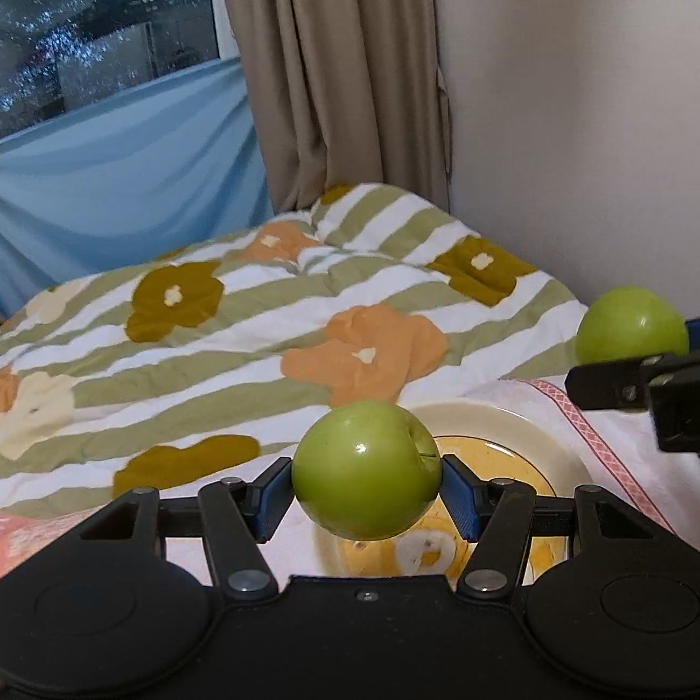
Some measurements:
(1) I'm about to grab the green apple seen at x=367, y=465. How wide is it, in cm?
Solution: 5.0
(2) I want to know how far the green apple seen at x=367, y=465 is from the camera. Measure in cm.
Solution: 12.1
